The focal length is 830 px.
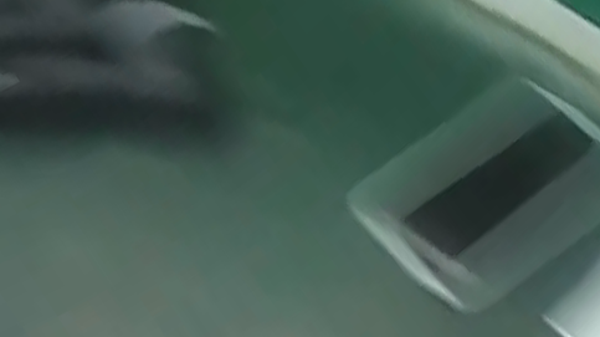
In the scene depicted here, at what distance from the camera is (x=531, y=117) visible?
1.629 feet

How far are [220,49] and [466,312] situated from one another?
214 mm

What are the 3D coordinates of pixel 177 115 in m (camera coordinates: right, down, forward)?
(-0.074, -0.032, 0.517)

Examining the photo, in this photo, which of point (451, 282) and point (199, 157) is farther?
point (199, 157)

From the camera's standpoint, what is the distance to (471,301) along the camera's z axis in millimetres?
446

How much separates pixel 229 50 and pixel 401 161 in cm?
12.4

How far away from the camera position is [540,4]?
0.849 metres

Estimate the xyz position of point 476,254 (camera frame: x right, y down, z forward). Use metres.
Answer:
(0.098, 0.048, 0.454)

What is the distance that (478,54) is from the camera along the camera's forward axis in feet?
1.730

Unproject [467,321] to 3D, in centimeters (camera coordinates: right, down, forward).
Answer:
(9.2, 8.4, 44.7)

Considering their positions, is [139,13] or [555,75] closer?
[139,13]

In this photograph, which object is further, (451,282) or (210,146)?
(210,146)

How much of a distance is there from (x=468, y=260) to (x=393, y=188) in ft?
0.207

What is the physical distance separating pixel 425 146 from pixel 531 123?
68 millimetres

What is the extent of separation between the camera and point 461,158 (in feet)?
1.605

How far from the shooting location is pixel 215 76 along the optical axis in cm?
50.7

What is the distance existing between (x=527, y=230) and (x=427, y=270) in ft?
0.202

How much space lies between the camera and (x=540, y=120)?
49.6cm

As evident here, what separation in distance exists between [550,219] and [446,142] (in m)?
0.077

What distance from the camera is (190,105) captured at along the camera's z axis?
0.513 meters

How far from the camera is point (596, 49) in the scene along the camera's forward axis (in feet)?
2.861
